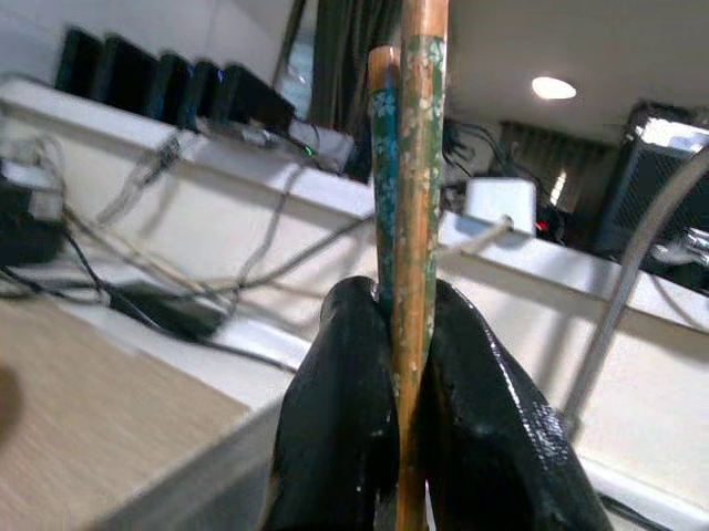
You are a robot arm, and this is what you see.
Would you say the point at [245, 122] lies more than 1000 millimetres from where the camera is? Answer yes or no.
no
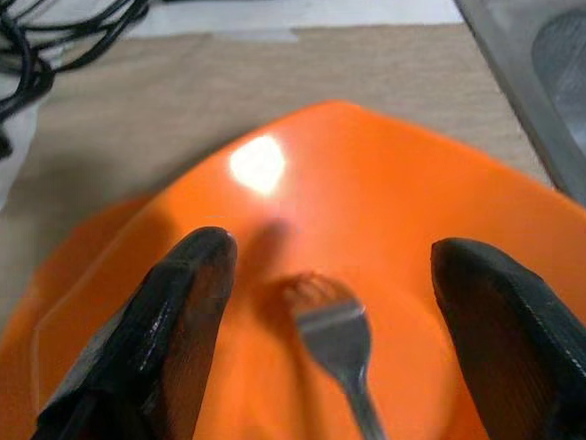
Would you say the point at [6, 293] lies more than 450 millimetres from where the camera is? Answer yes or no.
no
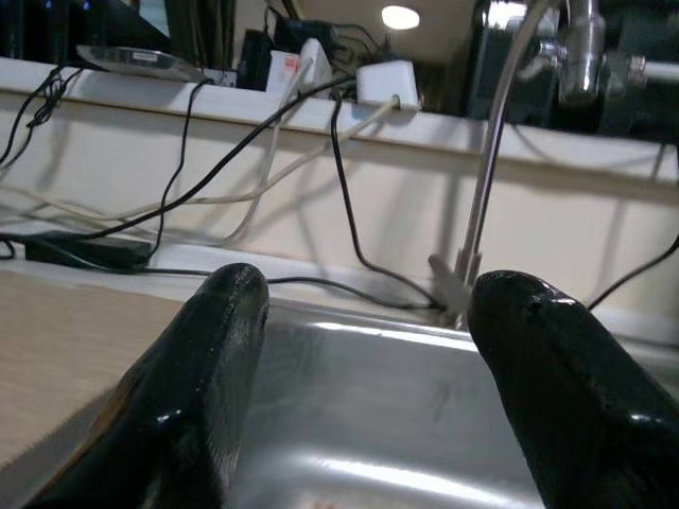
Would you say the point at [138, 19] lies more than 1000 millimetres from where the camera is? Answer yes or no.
no
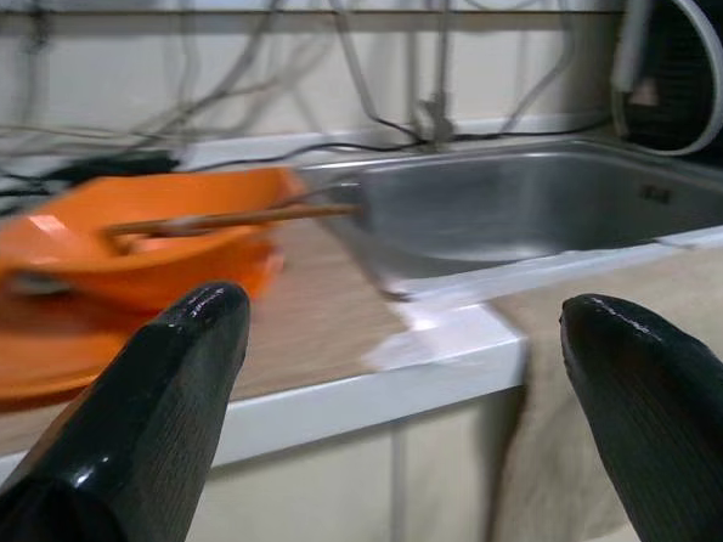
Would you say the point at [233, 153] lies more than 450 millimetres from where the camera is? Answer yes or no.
yes
